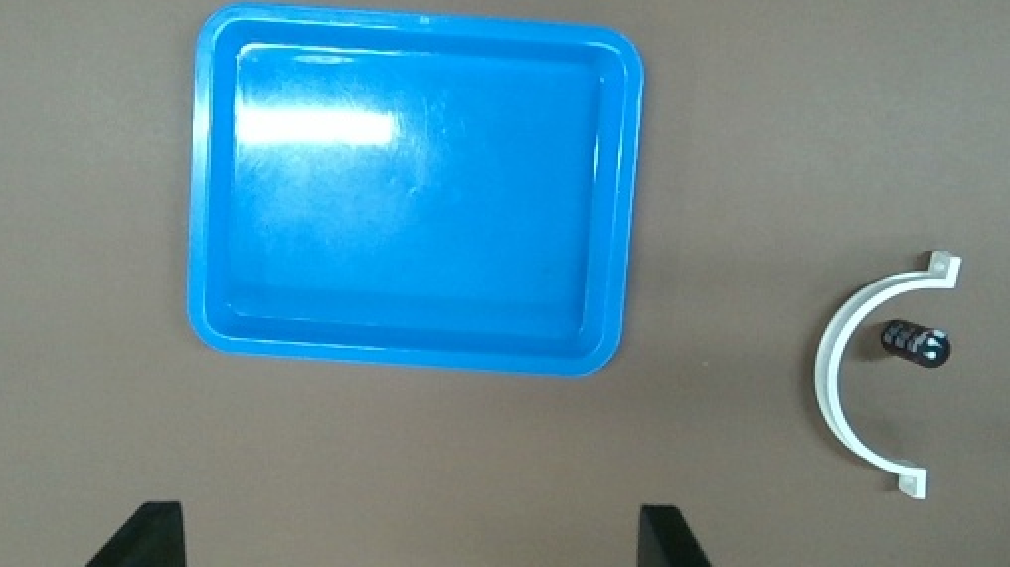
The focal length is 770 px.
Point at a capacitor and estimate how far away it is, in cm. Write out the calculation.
Pixel: (913, 347)
Edges: (880, 334), (948, 353)
Apparent size = √((948 - 880)² + (353 - 334)²) = 71 px
True size ≈ 5.1 cm
Distance from the camera = focal length × true size / apparent size = 770 × 5.1 / 71 = 55.3 cm
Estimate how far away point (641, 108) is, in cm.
58.2
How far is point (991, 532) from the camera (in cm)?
64.0
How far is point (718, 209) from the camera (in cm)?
61.1
